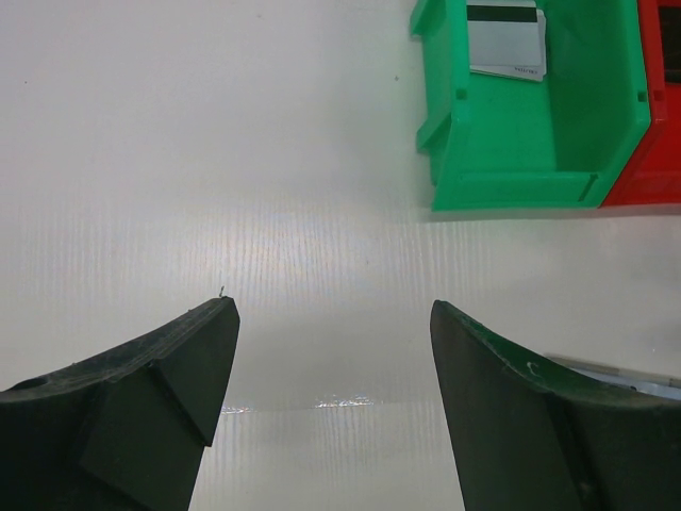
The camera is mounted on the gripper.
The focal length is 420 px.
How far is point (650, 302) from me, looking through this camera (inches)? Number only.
12.2
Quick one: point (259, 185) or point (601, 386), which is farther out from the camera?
point (259, 185)
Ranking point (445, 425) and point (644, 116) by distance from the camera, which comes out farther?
point (445, 425)
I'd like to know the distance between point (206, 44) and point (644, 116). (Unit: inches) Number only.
11.5
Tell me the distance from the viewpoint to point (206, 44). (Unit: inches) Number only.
11.8
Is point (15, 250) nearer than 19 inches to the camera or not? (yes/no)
Yes.
